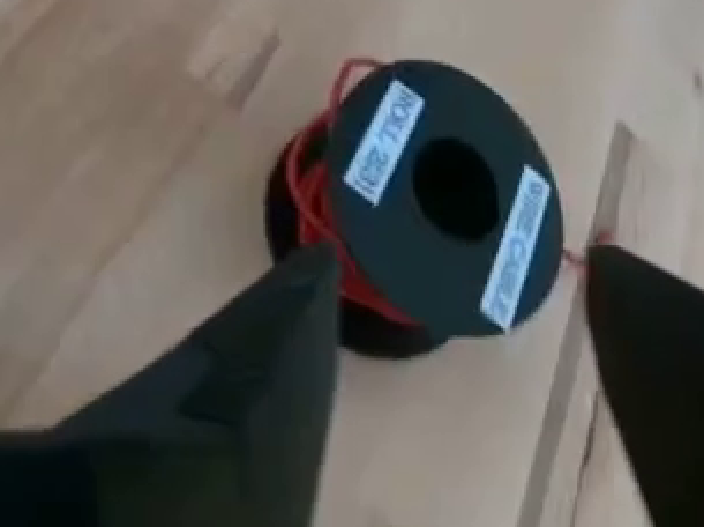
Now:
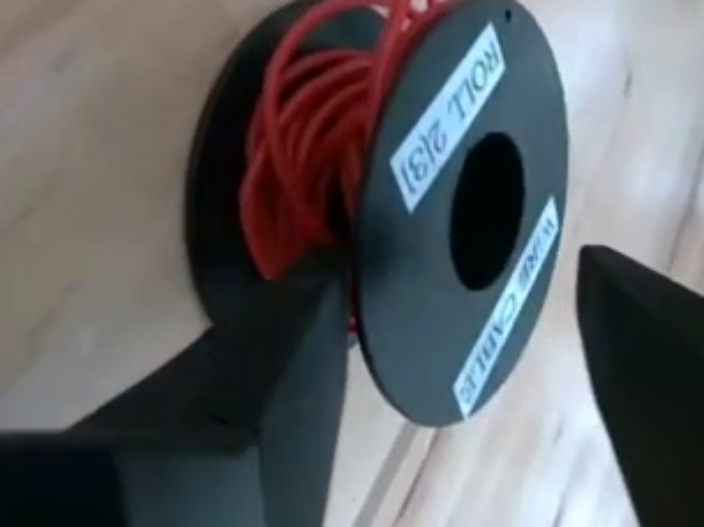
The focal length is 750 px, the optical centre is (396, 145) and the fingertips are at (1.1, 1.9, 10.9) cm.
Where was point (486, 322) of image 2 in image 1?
[494, 261]
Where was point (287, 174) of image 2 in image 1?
[303, 205]
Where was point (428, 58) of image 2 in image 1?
[351, 116]
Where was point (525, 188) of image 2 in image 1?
[489, 167]
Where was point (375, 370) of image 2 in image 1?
[389, 302]
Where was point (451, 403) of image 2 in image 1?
[484, 320]
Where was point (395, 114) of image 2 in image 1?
[338, 153]
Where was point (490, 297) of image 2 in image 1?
[490, 243]
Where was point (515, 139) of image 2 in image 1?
[461, 139]
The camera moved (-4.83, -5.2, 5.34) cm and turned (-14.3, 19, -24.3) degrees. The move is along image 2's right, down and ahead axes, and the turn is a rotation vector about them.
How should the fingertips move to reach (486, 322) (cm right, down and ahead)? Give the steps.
Match in image 1: (494, 261)
Lens distortion: small
Without the rotation = (494, 261) rotated by (14.3, -19, 24.3) degrees = (232, 54)
Shift in y = 54 - 322 = -268 px
Pixels from centre = 54 - 145 = -91 px
Depth = (focal length * move down - pixels from centre * move ahead) / shift = (750 * (-5.2) - (-91) * 5.34) / (-268) = (-3900 - (-485.94)) / (-268) = -3414.06 / (-268) = 12.7 cm
Right of the camera = (x - centre x) * depth / focal length = (486 - 396) * 12.7 / 750 = 1.5 cm
Down from the camera = (y - centre y) * depth / focal length = (322 - 145) * 12.7 / 750 = 3.0 cm
From the fingertips = (right, down, depth) - fingertips = (1.5, 3.0, 12.7) - (1.1, 1.9, 10.9) = (0.4, 1.1, 1.8) cm
Between the fingers? maybe
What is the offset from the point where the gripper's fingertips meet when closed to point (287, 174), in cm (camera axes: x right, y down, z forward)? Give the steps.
Match in image 1: (303, 205)
Lens distortion: small
Without the rotation = (303, 205) rotated by (14.3, -19, 24.3) degrees = (54, -90)
Shift in y = -90 - 174 = -264 px
Pixels from centre = -90 - 145 = -235 px
Depth = (focal length * move down - pixels from centre * move ahead) / shift = (750 * (-5.2) - (-235) * 5.34) / (-264) = (-3900 - (-1254.9)) / (-264) = -2645.1 / (-264) = 10.0 cm
Right of the camera = (x - centre x) * depth / focal length = (287 - 396) * 10.0 / 750 = -1.5 cm
Down from the camera = (y - centre y) * depth / focal length = (174 - 145) * 10.0 / 750 = 0.4 cm
From the fingertips = (right, down, depth) - fingertips = (-1.5, 0.4, 10.0) - (1.1, 1.9, 10.9) = (-2.6, -1.5, -0.9) cm
Between the fingers? maybe
